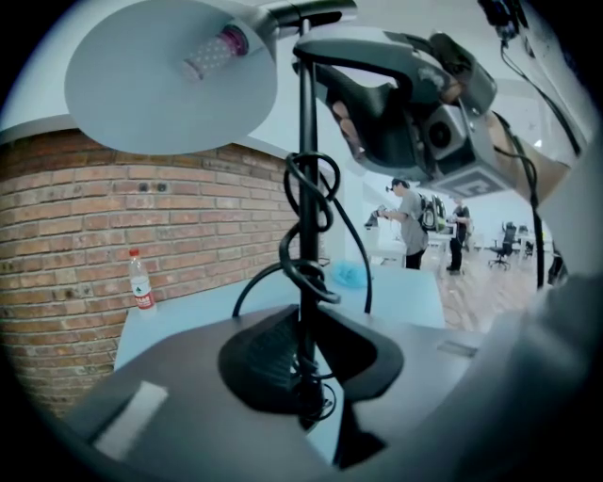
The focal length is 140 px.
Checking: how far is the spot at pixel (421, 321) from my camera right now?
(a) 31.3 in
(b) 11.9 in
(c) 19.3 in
b
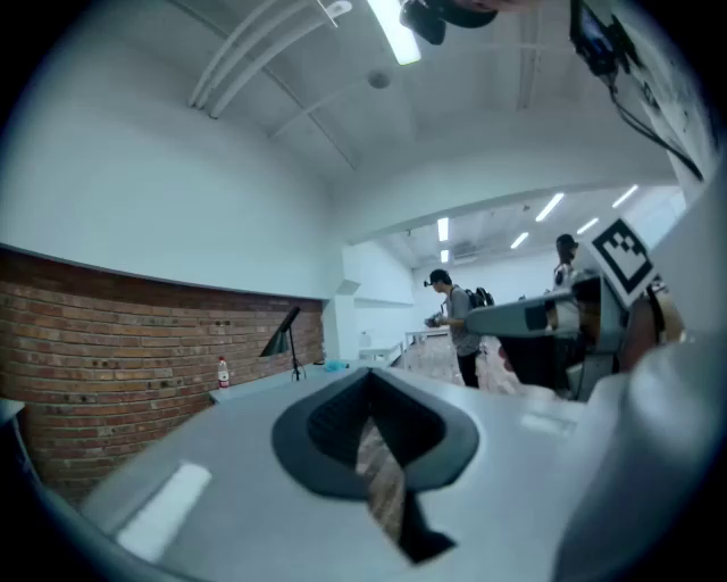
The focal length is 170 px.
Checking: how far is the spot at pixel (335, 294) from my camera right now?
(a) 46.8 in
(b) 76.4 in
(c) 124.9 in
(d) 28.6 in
b
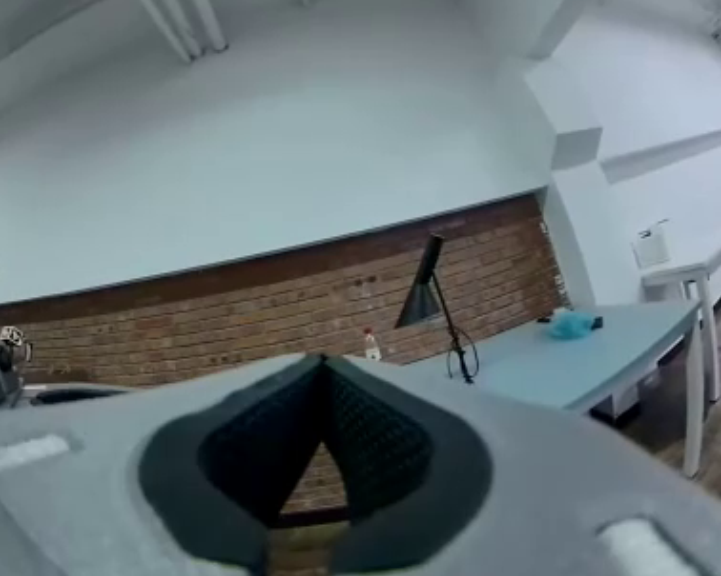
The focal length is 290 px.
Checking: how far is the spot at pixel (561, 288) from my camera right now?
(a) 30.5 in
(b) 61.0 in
b
